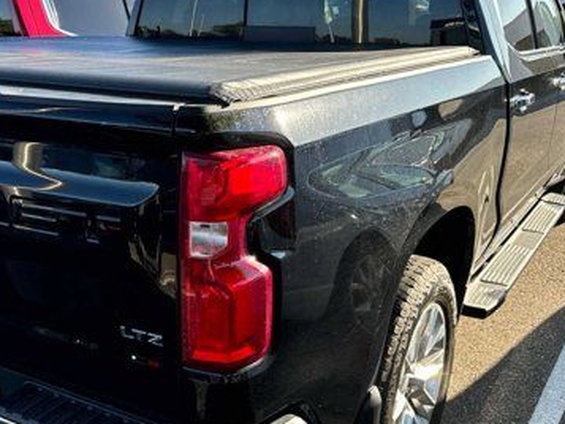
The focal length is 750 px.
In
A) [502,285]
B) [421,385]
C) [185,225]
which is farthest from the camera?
[502,285]

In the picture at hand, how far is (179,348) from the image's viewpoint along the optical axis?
171 centimetres

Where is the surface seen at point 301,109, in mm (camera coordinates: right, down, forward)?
(45, -249, 1845)

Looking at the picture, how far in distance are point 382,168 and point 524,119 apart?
5.86 ft

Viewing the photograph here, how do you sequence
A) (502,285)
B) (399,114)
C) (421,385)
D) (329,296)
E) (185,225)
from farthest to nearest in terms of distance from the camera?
(502,285) > (421,385) > (399,114) > (329,296) > (185,225)

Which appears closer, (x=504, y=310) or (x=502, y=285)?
(x=502, y=285)

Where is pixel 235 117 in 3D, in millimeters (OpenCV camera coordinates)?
(-105, -206, 1639)

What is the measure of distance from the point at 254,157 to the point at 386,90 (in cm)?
73

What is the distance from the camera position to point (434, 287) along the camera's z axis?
2.53m

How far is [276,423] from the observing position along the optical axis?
1845 mm

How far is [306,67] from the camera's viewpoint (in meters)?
2.23

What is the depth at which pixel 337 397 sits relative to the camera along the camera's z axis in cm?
206

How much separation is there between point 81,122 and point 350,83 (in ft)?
2.63

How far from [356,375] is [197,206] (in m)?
0.81

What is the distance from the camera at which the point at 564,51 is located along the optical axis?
4710 mm

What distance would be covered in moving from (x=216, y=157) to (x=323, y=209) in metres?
0.37

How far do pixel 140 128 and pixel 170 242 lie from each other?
26 cm

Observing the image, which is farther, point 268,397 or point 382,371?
point 382,371

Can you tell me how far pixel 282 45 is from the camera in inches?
140

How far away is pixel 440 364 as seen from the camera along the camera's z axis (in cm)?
289

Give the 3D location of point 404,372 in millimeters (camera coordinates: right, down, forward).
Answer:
(397, 527, 2486)

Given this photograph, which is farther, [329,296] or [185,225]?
[329,296]

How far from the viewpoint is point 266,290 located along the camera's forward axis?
1.72 meters
